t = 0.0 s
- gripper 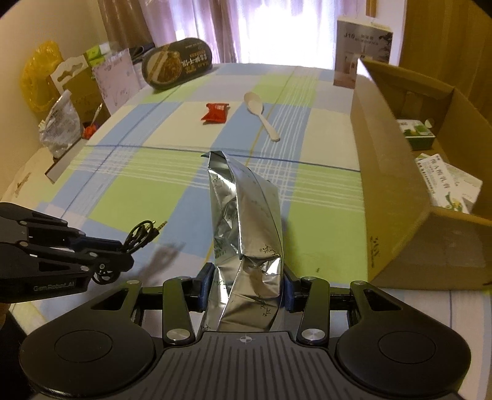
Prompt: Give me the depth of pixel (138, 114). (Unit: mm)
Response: 488

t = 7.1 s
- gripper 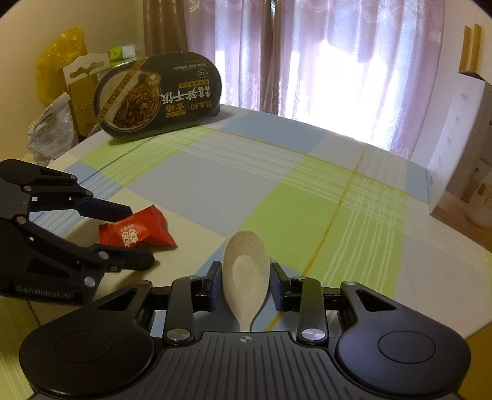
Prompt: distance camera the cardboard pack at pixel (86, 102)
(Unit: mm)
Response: 767

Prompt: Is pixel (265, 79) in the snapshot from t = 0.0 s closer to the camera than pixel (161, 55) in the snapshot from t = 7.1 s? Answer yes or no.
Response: No

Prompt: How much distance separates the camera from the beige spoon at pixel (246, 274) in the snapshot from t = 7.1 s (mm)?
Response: 140

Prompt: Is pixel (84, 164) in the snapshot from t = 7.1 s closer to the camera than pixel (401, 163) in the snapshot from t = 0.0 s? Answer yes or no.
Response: No

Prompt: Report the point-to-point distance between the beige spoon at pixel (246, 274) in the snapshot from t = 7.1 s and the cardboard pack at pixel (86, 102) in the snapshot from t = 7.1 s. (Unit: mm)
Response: 1083

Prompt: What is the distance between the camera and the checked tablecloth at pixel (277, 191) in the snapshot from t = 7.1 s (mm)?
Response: 241

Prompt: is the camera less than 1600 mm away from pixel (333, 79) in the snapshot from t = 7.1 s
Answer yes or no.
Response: Yes

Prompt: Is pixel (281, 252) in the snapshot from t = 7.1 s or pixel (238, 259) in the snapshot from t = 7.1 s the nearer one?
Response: pixel (238, 259) in the snapshot from t = 7.1 s

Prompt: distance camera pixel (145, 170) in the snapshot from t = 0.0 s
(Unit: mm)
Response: 356

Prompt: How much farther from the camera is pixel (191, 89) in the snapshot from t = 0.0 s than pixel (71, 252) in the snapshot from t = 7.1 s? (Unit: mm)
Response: 425

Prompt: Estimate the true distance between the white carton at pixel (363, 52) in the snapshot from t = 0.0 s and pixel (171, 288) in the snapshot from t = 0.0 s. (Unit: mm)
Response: 583

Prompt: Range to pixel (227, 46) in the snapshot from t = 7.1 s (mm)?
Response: 1045

